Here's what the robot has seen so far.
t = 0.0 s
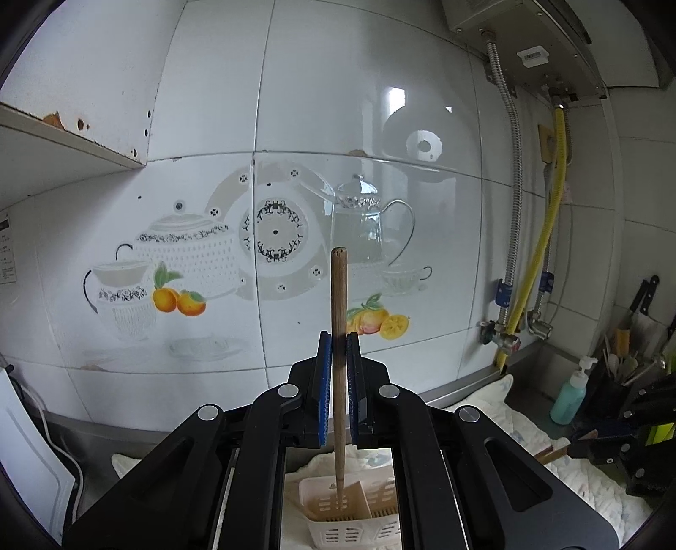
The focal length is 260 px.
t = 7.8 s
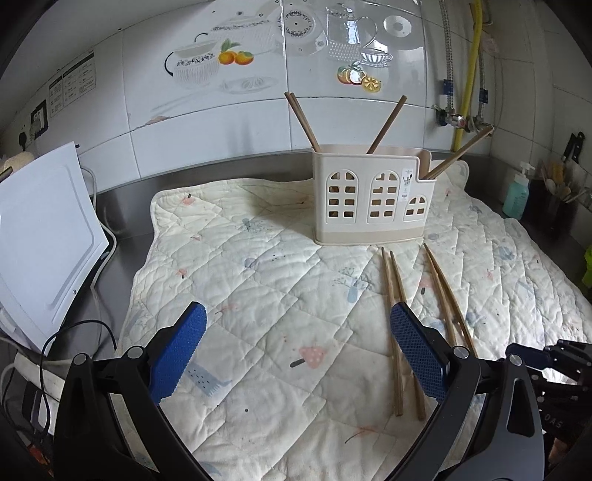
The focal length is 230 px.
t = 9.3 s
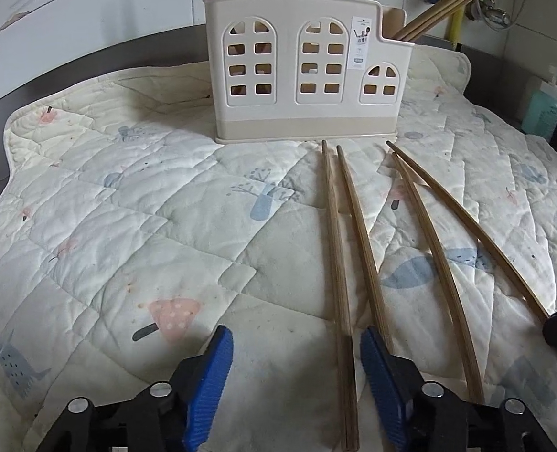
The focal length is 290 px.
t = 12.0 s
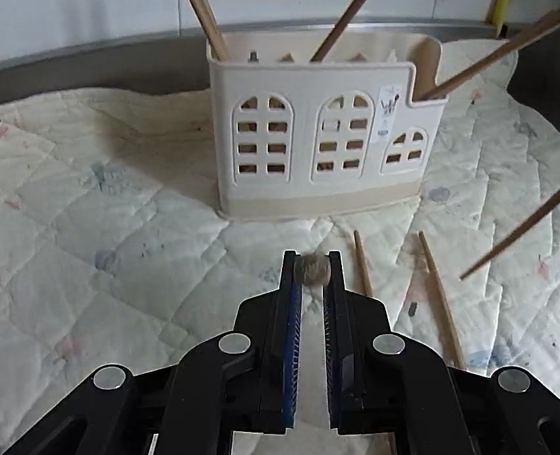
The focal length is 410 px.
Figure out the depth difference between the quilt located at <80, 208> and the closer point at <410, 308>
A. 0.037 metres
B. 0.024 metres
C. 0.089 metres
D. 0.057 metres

D.

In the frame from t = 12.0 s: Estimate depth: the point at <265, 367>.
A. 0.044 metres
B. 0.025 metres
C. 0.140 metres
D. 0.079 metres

D.

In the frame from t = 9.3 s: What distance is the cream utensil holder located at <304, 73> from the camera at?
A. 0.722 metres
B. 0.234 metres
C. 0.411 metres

B.

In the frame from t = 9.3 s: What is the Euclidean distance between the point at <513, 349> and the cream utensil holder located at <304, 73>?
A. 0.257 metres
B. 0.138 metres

A.

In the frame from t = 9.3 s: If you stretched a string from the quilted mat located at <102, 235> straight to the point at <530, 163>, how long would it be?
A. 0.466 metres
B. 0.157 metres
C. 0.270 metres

A.

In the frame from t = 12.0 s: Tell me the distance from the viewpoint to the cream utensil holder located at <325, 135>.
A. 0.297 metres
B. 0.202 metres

A.

